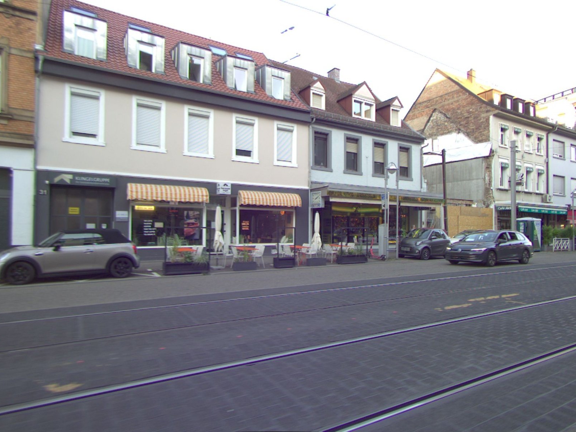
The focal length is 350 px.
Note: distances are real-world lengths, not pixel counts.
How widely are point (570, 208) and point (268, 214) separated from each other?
29045 millimetres

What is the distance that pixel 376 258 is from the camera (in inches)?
649

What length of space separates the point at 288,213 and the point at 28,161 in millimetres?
11626

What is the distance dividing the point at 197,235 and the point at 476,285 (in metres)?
11.6

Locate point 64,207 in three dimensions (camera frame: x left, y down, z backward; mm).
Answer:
(8744, -311, -13642)

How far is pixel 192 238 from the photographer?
16216 mm

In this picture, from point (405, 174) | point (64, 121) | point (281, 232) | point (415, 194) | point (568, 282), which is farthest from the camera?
point (405, 174)

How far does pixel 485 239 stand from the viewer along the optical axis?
15001 millimetres

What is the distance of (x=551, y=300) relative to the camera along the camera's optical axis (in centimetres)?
686

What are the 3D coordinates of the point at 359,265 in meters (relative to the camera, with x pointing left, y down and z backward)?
(-2.72, 1.83, -13.59)

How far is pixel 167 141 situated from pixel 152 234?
4.80m

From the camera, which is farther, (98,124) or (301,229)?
(301,229)

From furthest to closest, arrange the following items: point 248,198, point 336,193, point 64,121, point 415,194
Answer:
1. point 415,194
2. point 336,193
3. point 248,198
4. point 64,121

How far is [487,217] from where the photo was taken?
2860 centimetres

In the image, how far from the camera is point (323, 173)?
20.0m

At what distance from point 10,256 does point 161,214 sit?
441 inches

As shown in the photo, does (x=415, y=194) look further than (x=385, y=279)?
Yes

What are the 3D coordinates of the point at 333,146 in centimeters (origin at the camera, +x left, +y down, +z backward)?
(-260, -383, -2046)

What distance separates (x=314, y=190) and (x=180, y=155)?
23.1 feet

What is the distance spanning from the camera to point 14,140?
40.6ft

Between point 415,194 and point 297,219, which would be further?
point 415,194

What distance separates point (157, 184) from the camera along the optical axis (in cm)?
1494

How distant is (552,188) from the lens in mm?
34848
